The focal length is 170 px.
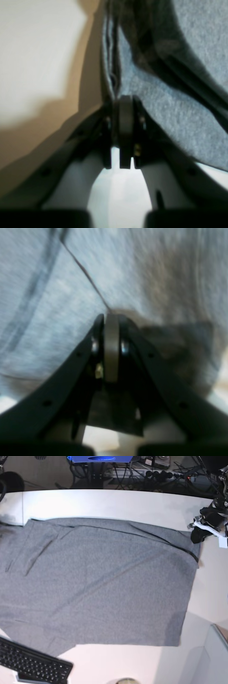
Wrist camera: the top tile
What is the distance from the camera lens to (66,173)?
64 millimetres

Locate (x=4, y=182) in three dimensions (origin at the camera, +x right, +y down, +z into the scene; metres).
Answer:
(-0.074, 0.046, 0.118)

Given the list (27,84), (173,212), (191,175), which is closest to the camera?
(173,212)

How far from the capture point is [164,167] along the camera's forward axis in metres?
0.069

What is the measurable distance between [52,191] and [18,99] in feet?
0.290

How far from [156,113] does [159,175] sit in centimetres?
8.0

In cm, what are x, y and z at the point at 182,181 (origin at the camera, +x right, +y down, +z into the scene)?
(2.4, 2.4, 5.9)

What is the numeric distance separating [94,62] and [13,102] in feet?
0.218

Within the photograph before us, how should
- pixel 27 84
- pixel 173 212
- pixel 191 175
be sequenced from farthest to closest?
pixel 27 84 > pixel 191 175 > pixel 173 212

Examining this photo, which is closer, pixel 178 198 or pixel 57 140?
pixel 178 198

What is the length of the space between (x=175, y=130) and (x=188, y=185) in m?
0.101

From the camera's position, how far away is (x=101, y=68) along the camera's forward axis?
141 millimetres

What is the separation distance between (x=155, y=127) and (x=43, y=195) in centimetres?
6.0

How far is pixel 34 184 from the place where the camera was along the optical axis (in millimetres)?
59

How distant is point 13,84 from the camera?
12.2 centimetres

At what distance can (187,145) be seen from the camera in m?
0.156

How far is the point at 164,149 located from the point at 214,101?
0.122 metres

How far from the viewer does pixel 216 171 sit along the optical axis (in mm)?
169

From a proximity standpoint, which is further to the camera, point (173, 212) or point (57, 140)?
point (57, 140)

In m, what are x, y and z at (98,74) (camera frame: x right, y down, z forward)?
(-0.013, -0.032, 0.141)

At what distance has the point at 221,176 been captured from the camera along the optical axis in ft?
0.558

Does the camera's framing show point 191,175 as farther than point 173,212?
Yes

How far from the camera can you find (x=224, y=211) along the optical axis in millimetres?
40
